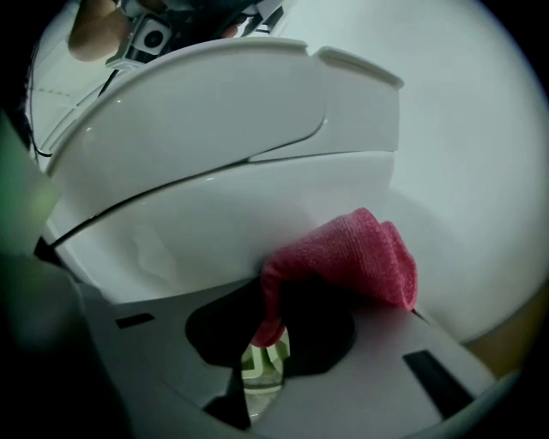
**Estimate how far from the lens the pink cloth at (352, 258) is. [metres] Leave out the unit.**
0.080

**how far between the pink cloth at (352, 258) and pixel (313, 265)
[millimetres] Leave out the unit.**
28

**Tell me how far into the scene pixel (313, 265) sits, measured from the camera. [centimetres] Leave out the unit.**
8.7

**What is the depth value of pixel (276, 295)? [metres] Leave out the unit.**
0.093

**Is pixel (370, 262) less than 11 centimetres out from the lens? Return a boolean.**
True

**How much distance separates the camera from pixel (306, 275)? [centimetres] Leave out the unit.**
8.9

